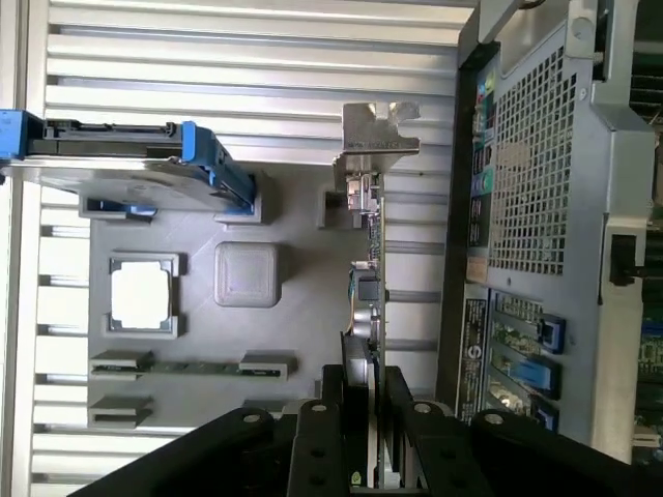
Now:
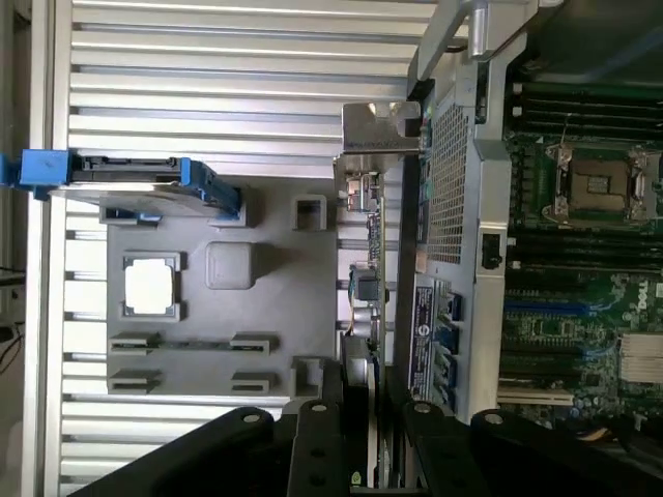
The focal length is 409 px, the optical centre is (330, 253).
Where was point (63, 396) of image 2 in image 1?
[35, 426]
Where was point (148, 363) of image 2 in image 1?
[138, 389]
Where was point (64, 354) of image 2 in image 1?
[37, 375]
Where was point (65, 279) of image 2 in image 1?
[39, 284]
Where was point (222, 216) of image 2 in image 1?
[231, 210]
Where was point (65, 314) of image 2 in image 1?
[39, 327]
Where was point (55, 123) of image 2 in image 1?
[29, 95]
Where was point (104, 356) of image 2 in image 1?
[84, 378]
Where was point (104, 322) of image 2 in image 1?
[85, 337]
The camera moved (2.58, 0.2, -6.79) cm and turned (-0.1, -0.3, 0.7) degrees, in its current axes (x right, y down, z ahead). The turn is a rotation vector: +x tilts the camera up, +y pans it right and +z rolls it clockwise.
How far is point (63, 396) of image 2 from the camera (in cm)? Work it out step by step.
Same point in image 1: (35, 426)
Lens distortion: small
Without the rotation = (35, 426) rotated by (0.1, 0.3, -0.7) degrees = (41, 428)
Disparity in y = 428 - 396 = 32 px
Pixels from centre = 428 - 253 = 175 px
Depth = (focal length · move down - pixels from centre · move ahead) / disparity = (409 · 0.2 - 175 · (-6.79)) / 32 = (81.8 - (-1188.25)) / 32 = 1270.05 / 32 = 39.7 cm
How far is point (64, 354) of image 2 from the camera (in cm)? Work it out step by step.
Same point in image 1: (37, 375)
Lens distortion: small
Without the rotation = (37, 375) rotated by (0.1, 0.3, -0.7) degrees = (42, 377)
Disparity in y = 377 - 354 = 23 px
Pixels from centre = 377 - 253 = 124 px
Depth = (focal length · move down - pixels from centre · move ahead) / disparity = (409 · 0.2 - 124 · (-6.79)) / 23 = (81.8 - (-841.96)) / 23 = 923.76 / 23 = 40.2 cm
